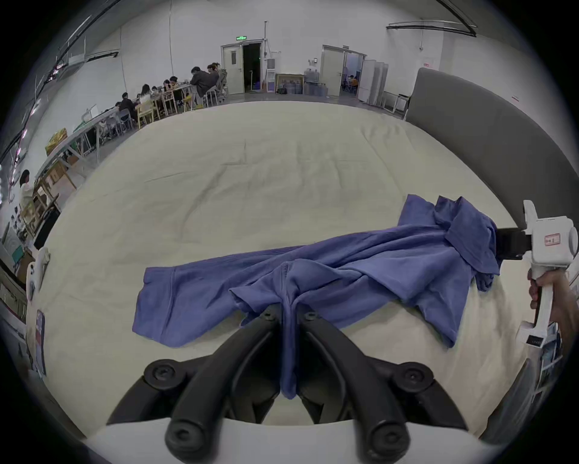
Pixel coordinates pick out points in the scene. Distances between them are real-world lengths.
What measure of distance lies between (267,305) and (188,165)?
360 millimetres

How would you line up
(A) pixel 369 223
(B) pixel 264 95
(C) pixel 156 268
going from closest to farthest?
(C) pixel 156 268
(A) pixel 369 223
(B) pixel 264 95

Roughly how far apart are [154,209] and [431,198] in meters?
0.544

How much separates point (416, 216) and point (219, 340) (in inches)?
12.47

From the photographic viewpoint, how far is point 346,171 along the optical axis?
0.314 m

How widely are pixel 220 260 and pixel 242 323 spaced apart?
0.287ft

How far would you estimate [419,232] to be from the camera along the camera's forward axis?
0.679 ft

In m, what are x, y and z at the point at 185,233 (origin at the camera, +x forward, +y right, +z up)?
(0.206, -0.141, -0.002)

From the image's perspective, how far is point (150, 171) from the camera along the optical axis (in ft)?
1.046

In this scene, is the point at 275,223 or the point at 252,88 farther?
the point at 252,88

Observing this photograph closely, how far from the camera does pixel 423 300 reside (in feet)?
0.397

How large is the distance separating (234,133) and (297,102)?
0.663 metres

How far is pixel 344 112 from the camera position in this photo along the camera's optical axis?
28.47 inches

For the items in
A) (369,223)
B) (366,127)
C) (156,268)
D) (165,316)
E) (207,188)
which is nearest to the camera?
(165,316)

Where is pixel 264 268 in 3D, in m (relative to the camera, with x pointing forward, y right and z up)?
(0.141, -0.021, -0.030)

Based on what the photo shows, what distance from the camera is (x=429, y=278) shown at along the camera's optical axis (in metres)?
0.117

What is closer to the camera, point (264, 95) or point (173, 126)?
point (173, 126)

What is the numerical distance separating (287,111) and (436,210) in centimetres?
68.3

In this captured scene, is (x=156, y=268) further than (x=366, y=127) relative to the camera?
No

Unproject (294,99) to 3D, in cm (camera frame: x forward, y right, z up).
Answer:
(395.5, 15.0, 381.5)

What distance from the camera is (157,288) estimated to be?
5.86 inches

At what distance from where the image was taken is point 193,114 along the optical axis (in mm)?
713

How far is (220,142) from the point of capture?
1.295ft
